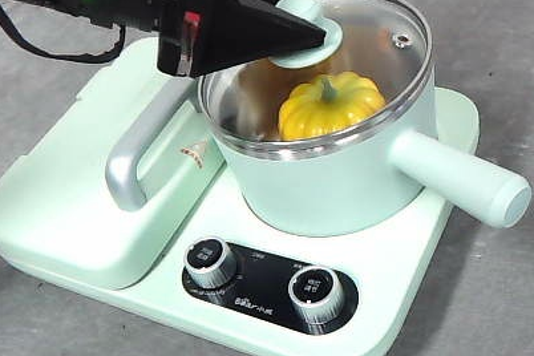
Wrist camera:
To grasp the knob near (316, 294), the gripper must open about 0.032 metres.
